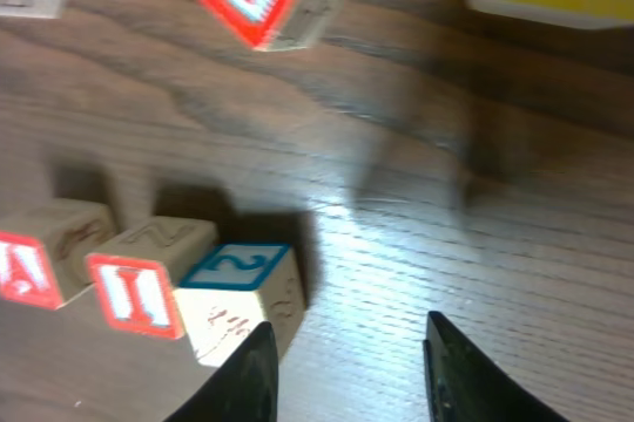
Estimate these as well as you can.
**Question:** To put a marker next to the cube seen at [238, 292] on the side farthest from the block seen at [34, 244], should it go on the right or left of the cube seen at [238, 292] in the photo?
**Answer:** Right

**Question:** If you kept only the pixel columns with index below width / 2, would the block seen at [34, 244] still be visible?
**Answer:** Yes

